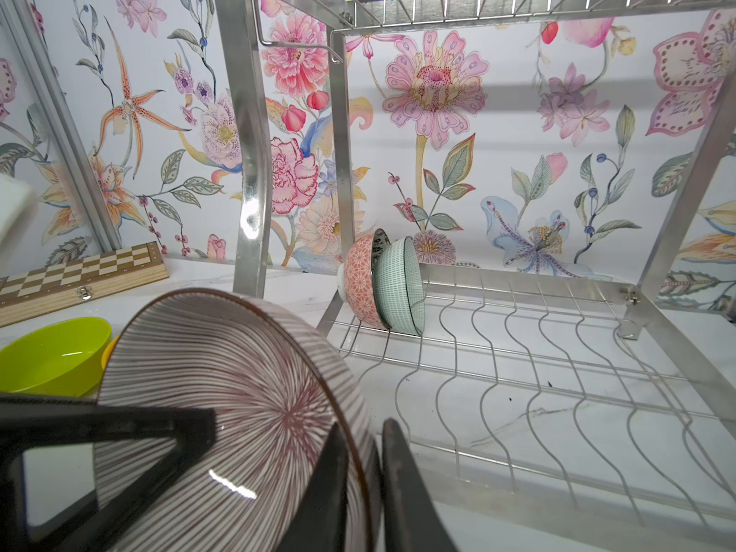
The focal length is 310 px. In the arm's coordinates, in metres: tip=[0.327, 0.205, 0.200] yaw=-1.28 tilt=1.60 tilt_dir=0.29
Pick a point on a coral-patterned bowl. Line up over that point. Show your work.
Coral-patterned bowl: at (364, 254)
Where the gripper would land: (357, 438)
Offset right in the image ≈ 0.006 m
Offset up in the image ≈ 0.250 m
Image right, in the arm's axes = (cos(yaw), sin(yaw)) = (cos(-1.28), sin(-1.28)) = (0.287, -0.958)
Image up, in the arm's axes = (-sin(yaw), cos(yaw)) = (0.958, 0.287)
Move = offset right * image right + offset up * image up = 0.006 * (0.287, -0.958) + 0.250 * (0.958, 0.287) = (0.241, 0.066) m
Target = tip + move = (0.327, 0.205) + (0.241, 0.066) = (0.568, 0.271) m
Length of the move = sqrt(0.241^2 + 0.066^2) = 0.250 m
Lined up to begin with (within 0.02 m)? 0.250 >= 0.02, so no
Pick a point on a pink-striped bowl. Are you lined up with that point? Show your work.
Pink-striped bowl: at (208, 349)
Where the gripper would land: (357, 438)
Offset right in the image ≈ -0.061 m
Offset up in the image ≈ 0.037 m
Image right, in the arm's axes = (cos(yaw), sin(yaw)) = (cos(-1.28), sin(-1.28)) = (0.287, -0.958)
Image up, in the arm's axes = (-sin(yaw), cos(yaw)) = (0.958, 0.287)
Move = offset right * image right + offset up * image up = -0.061 * (0.287, -0.958) + 0.037 * (0.958, 0.287) = (0.018, 0.069) m
Target = tip + move = (0.327, 0.205) + (0.018, 0.069) = (0.345, 0.274) m
Length of the move = sqrt(0.018^2 + 0.069^2) = 0.071 m
Lined up (within 0.02 m)? 0.071 >= 0.02, so no
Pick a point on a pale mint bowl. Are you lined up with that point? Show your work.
Pale mint bowl: at (398, 288)
Where the gripper would land: (357, 438)
Offset right in the image ≈ 0.040 m
Offset up in the image ≈ 0.220 m
Image right, in the arm's axes = (cos(yaw), sin(yaw)) = (cos(-1.28), sin(-1.28)) = (0.287, -0.958)
Image up, in the arm's axes = (-sin(yaw), cos(yaw)) = (0.958, 0.287)
Move = offset right * image right + offset up * image up = 0.040 * (0.287, -0.958) + 0.220 * (0.958, 0.287) = (0.222, 0.025) m
Target = tip + move = (0.327, 0.205) + (0.222, 0.025) = (0.549, 0.230) m
Length of the move = sqrt(0.222^2 + 0.025^2) = 0.223 m
Lined up (within 0.02 m)? 0.223 >= 0.02, so no
